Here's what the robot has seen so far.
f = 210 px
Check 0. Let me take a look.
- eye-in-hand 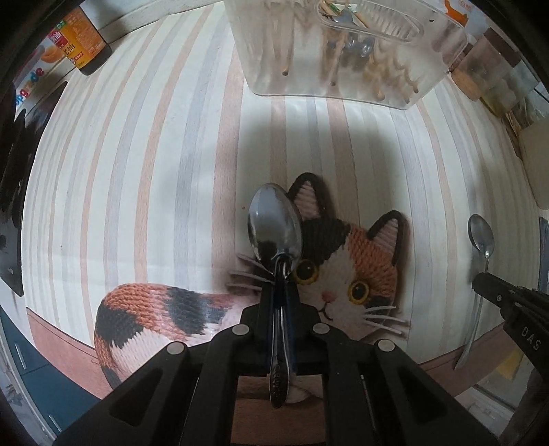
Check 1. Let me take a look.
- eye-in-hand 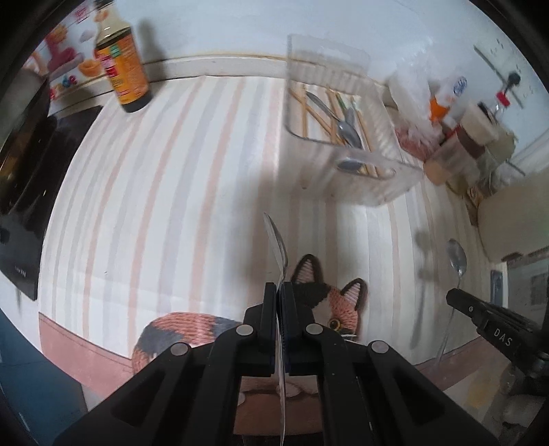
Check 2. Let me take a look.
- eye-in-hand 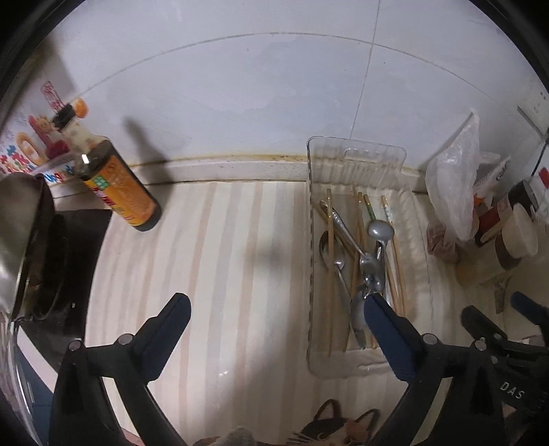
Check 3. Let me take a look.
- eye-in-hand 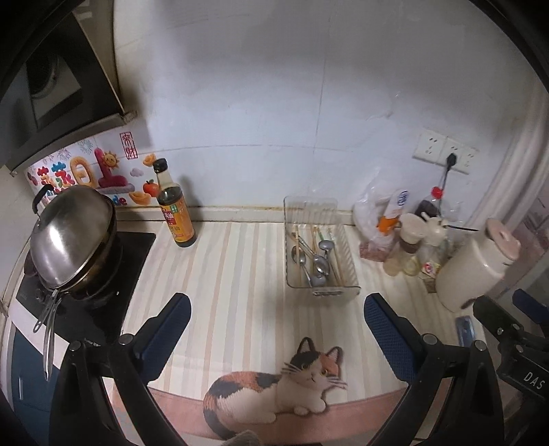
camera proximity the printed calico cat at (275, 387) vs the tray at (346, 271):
the printed calico cat
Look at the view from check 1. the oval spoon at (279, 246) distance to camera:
14.1 centimeters
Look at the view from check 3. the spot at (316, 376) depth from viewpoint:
33.9 centimeters
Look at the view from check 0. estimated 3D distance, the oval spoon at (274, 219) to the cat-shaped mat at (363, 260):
6.5 centimeters
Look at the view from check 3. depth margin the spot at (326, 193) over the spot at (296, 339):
15.2 centimeters
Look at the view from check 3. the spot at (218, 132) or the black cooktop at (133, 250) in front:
the spot at (218, 132)
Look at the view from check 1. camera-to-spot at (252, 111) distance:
28.8 centimeters
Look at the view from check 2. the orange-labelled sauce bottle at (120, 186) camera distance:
21.8 centimeters
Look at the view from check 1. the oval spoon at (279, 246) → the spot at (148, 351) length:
19.7 centimeters
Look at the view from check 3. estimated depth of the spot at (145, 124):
38.3 centimeters
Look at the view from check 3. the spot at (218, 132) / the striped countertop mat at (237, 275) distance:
33.3 centimeters
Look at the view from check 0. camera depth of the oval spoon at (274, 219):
12.1 centimeters
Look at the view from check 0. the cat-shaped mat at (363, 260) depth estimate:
13.1 centimeters
